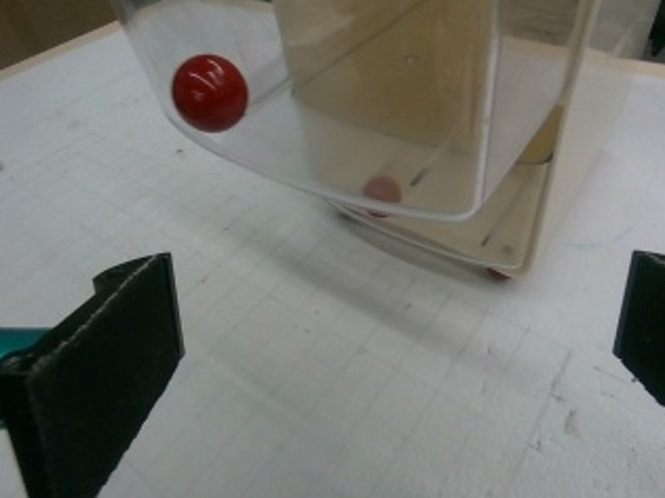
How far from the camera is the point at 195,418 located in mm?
194

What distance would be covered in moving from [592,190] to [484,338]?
126 mm

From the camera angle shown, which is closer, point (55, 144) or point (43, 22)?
point (55, 144)

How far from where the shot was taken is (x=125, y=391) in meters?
0.074

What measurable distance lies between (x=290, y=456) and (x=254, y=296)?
0.086 m

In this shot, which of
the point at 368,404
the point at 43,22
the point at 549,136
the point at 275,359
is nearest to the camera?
the point at 549,136

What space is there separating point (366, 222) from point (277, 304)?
0.066m

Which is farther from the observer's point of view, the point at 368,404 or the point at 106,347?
the point at 368,404

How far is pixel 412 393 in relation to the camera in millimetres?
189

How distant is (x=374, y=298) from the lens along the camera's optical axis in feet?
0.744

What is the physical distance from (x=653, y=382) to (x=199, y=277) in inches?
8.52

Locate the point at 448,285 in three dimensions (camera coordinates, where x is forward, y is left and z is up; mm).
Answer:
(226, -58, -18)

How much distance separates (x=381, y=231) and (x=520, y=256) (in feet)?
0.265

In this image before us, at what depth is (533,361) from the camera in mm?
192

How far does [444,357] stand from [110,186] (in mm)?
258

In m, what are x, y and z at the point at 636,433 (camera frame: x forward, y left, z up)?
(0.166, -0.113, -0.069)

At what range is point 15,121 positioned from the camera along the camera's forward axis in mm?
428

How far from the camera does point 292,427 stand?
18.6cm

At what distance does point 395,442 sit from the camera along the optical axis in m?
0.176

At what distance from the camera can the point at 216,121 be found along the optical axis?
4.18 inches

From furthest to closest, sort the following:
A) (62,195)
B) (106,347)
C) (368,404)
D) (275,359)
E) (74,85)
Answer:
1. (74,85)
2. (62,195)
3. (275,359)
4. (368,404)
5. (106,347)

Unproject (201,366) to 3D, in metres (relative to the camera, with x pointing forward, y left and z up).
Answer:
(0.212, 0.060, -0.054)
